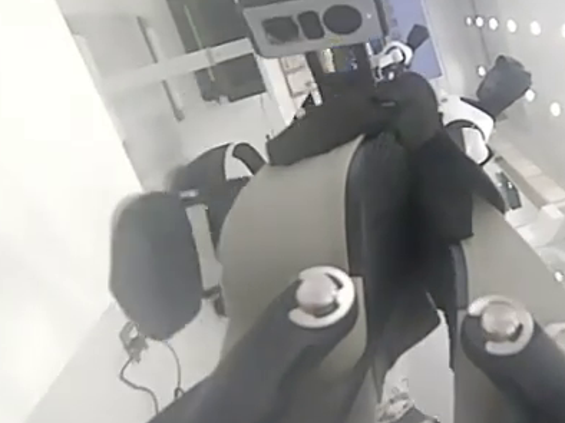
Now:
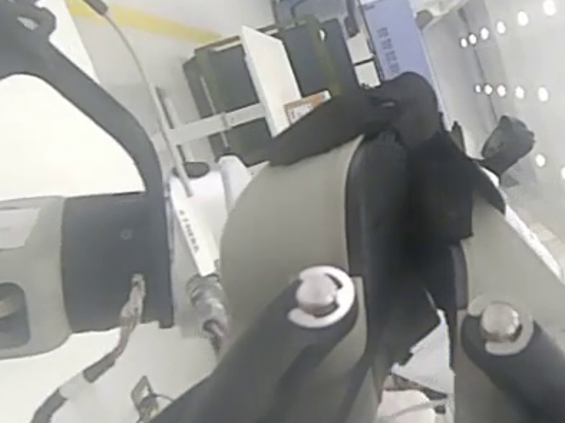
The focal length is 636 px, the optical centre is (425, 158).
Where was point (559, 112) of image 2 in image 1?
[551, 47]
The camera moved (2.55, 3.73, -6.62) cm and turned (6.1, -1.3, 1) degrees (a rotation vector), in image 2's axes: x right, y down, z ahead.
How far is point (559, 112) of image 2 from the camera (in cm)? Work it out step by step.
In image 1: (551, 47)
Lens distortion: small
Without the rotation = (551, 47) rotated by (-6.1, 1.3, -1) degrees = (563, 113)
Shift in x = 563 - 559 = 4 px, too small to triangulate
Depth by eye: about 705.0 cm
